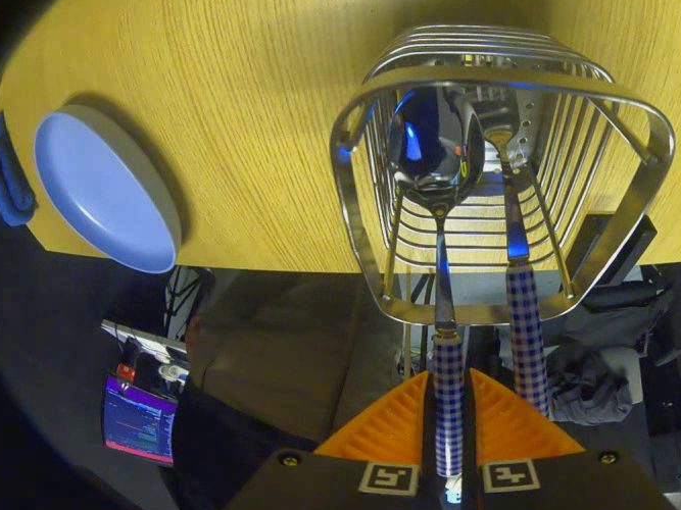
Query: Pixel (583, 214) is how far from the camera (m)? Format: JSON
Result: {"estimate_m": 0.176}
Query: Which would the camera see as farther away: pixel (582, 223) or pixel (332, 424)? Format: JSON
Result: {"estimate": "pixel (332, 424)"}
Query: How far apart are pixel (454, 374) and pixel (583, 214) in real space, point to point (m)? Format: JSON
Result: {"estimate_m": 0.158}
